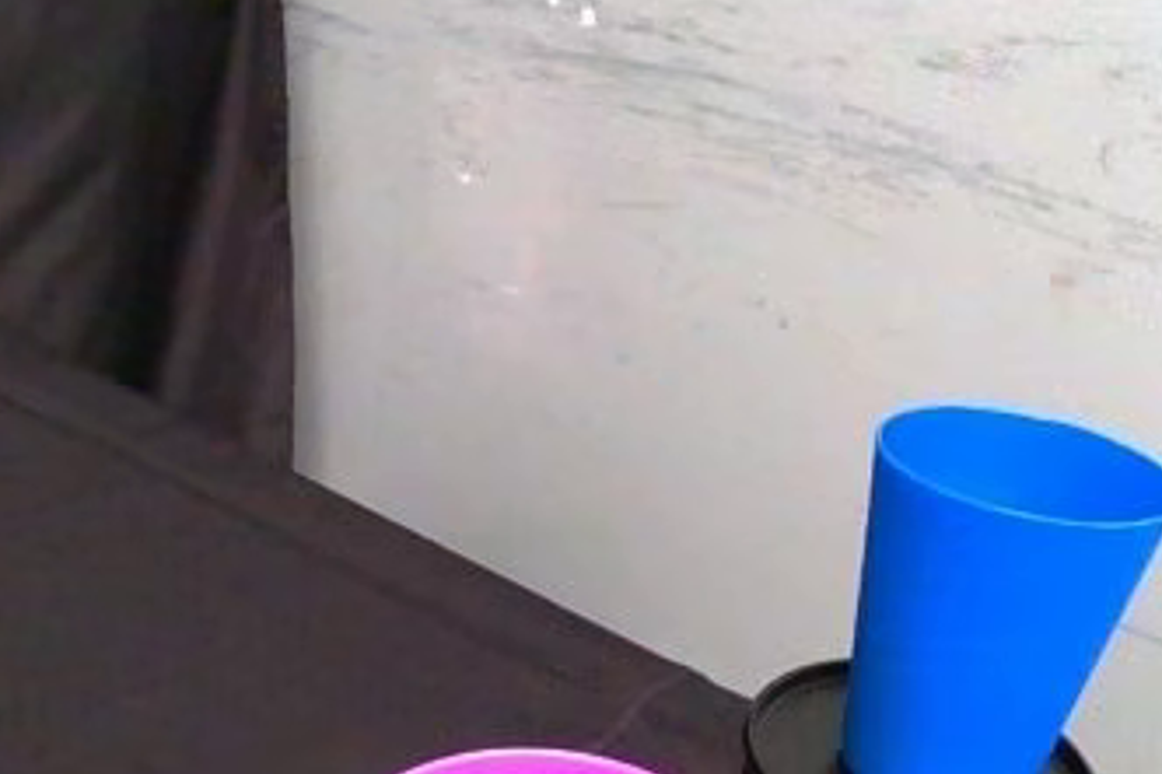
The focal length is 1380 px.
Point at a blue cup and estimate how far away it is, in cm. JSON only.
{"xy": [1013, 520], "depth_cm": 27.2}
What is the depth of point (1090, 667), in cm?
29.4
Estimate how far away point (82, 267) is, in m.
0.920
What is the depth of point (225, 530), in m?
0.609
